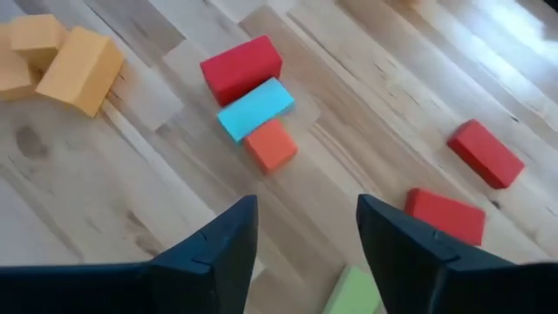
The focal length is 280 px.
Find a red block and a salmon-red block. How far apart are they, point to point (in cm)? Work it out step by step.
Red block: pixel (473, 143), depth ≈ 24.8 cm
Salmon-red block: pixel (452, 216), depth ≈ 22.9 cm
Offset in the image plane ≈ 6.8 cm
Depth offset = 24.8 - 22.9 = 1.9 cm
Straight-line distance = √(offset in the image plane² + depth offset²) = √(6.8² + 1.9²) = 7.1 cm
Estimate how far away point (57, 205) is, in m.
0.216
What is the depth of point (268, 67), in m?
0.231
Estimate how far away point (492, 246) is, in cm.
24.3
